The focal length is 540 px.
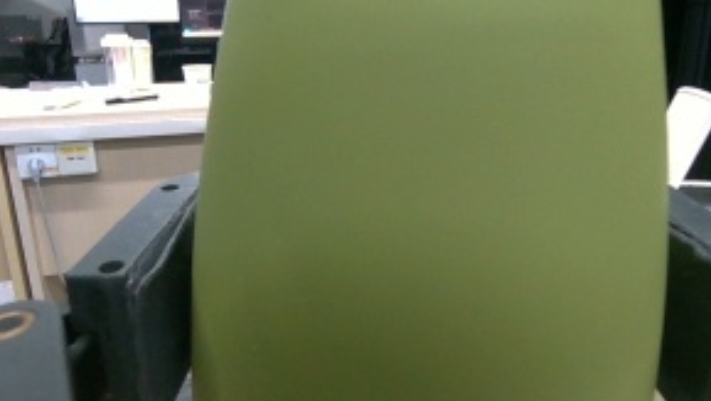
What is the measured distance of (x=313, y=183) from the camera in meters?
0.06

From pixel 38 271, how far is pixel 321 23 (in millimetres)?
1560

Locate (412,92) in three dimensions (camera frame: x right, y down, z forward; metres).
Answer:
(0.006, -0.012, 0.059)

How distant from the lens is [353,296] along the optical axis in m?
0.06

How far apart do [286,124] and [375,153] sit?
1.1 centimetres

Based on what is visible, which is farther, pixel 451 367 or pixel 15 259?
pixel 15 259

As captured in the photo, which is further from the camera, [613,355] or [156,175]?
[156,175]

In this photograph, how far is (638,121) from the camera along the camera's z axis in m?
0.06

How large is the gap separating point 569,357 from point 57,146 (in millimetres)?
1422

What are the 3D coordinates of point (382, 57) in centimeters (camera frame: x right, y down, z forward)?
(0.3, -1.6, 6.0)

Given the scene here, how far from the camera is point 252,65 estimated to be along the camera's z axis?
0.06 meters

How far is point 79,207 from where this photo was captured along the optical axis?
1.35 meters

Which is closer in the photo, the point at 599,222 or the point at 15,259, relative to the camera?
the point at 599,222

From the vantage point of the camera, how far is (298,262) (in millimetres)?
63

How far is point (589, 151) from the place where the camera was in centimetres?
6.0

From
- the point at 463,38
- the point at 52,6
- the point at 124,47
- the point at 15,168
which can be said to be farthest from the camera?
the point at 52,6

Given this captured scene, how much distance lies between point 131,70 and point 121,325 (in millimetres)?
1616

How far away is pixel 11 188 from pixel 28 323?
4.744 ft

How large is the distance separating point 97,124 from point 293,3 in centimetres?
136.1

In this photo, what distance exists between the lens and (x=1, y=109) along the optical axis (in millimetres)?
1327

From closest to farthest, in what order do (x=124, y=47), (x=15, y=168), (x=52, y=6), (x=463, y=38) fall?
1. (x=463, y=38)
2. (x=15, y=168)
3. (x=124, y=47)
4. (x=52, y=6)

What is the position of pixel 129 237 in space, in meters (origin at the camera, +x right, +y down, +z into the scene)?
(-0.033, 0.005, 0.079)

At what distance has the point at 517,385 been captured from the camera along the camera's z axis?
63 mm
